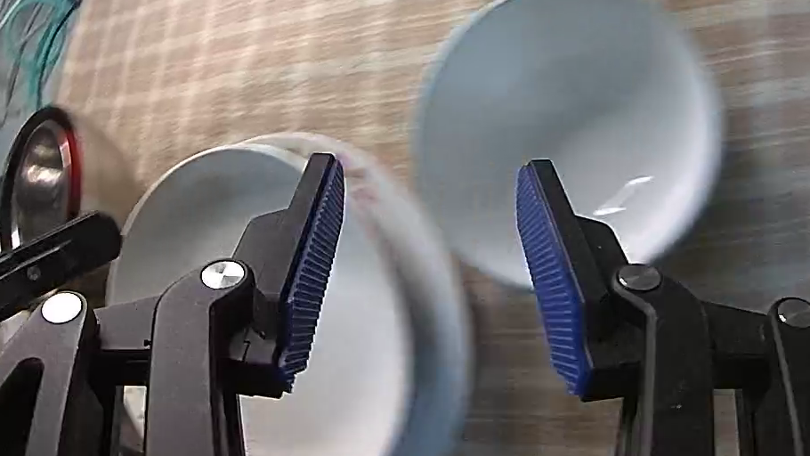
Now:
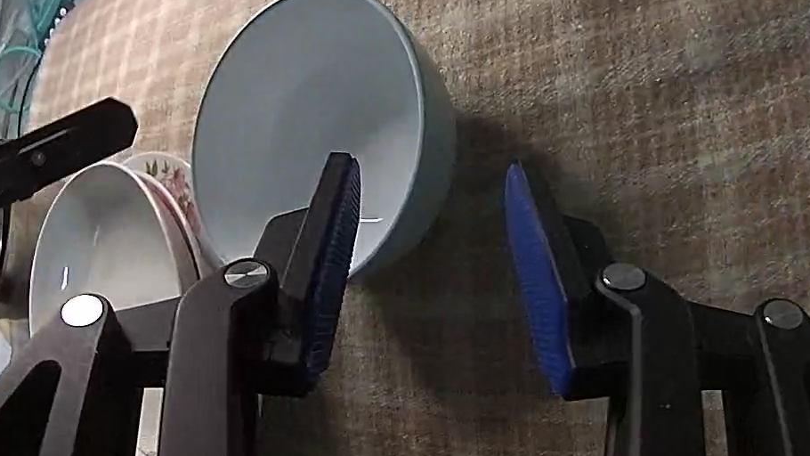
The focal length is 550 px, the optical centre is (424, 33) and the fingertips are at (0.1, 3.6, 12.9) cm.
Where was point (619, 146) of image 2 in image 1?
[803, 146]
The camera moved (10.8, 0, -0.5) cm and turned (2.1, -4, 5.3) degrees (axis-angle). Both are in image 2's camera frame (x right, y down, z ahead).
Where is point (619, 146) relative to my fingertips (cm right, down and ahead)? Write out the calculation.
Same point in image 1: (803, 146)
Lens distortion: too large to triangulate
Depth by eye ≈ 17.9 cm
Right of the camera ≈ 6.7 cm
Down from the camera ≈ 3.9 cm
Offset = (right, down, depth) - fingertips = (6.7, 3.9, 17.9) - (0.1, 3.6, 12.9) = (6.6, 0.3, 5.0) cm
Between the fingers? no
